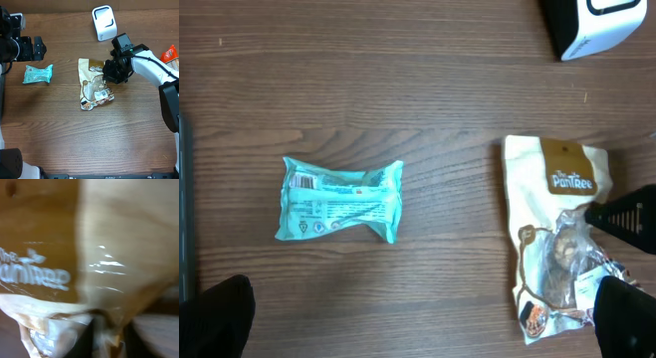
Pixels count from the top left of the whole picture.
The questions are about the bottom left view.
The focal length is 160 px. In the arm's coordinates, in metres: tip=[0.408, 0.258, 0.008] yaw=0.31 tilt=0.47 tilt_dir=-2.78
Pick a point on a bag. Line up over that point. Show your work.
Bag: at (77, 243)
Spot straight below the gripper: (114, 320)
Gap right in the image ≈ -0.028 m
Gap up in the image ≈ 0.044 m
Image right, in the arm's axes = (cos(yaw), sin(yaw)) = (cos(0.31), sin(0.31)) = (0.952, 0.305)
Image up, in the arm's axes = (-sin(yaw), cos(yaw)) = (-0.305, 0.952)
Move = gap right × image right + gap up × image up = -0.028 × (0.952, 0.305) + 0.044 × (-0.305, 0.952) = (-0.040, 0.033) m
Goal = tip + move = (0.408, 0.258) + (-0.040, 0.033) = (0.368, 0.291) m
Distance to move = √((-0.040)² + 0.033²) = 0.052 m
Lined up before the move (within 0.02 m)? 0.052 ≥ 0.02, so no
